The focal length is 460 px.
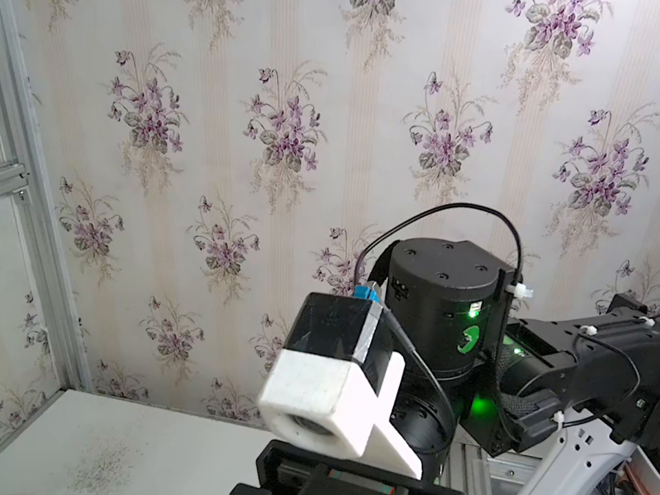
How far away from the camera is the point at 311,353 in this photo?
15.5 cm

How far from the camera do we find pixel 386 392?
0.168 meters

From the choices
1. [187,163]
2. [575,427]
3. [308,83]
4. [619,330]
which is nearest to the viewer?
[619,330]

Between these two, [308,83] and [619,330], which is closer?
[619,330]

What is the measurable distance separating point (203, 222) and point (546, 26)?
1.844ft

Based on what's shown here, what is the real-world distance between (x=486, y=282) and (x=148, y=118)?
2.155 ft

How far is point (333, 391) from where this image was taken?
0.467ft

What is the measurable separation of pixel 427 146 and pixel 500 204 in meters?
0.133

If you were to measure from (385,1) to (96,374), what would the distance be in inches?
32.80

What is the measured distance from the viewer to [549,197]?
655mm

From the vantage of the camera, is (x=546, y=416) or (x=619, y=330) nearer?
(x=546, y=416)

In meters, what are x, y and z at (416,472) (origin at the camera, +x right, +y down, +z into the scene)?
(0.038, 0.092, 0.190)

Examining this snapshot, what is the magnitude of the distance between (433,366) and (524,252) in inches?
20.46

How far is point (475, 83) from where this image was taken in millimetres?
631

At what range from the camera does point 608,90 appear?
595 mm

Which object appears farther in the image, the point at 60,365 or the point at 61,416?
the point at 60,365

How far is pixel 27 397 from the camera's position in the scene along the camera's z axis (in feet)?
2.822

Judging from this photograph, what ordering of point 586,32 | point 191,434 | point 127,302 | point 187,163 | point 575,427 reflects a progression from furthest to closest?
point 127,302 → point 191,434 → point 187,163 → point 586,32 → point 575,427

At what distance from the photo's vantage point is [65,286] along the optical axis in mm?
882

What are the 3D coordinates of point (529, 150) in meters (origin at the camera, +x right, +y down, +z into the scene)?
(0.278, -0.123, 0.641)

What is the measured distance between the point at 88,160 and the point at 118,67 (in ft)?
0.502

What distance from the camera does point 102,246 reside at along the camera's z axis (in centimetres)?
84.5

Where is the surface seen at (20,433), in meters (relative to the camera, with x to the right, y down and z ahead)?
(-0.521, 0.299, 0.797)
